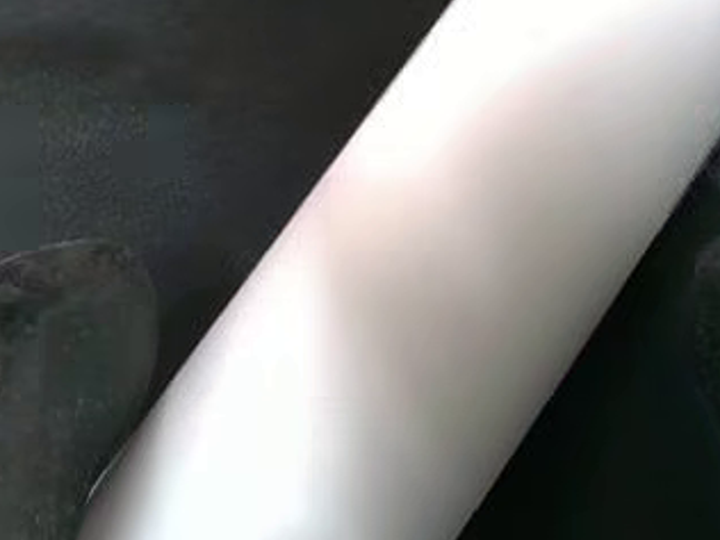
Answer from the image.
Q: Which one is farther, camera-wise: the table leg located at (x=513, y=192) or pixel (x=137, y=17)?
A: pixel (x=137, y=17)
Q: Measure how far pixel (x=260, y=83) and the table leg located at (x=513, y=192) are from each other. A rough figure will do.
A: ~0.05 m
Q: What's the camera's distance to pixel (x=260, y=83)? A rough figure will do.
A: ~0.13 m
Q: Any idea how far pixel (x=21, y=452) is from pixel (x=137, y=17)? A rough figure will do.
A: ~0.09 m
Q: How far does the camera sit from pixel (x=566, y=131)? A rough figure will do.
A: ~0.10 m
Q: What's the z-distance of pixel (x=21, y=452) from the camera? A rough figure will do.
A: ~0.07 m
Q: What depth does the camera see pixel (x=26, y=397) at? A rough figure will do.
A: ~0.07 m
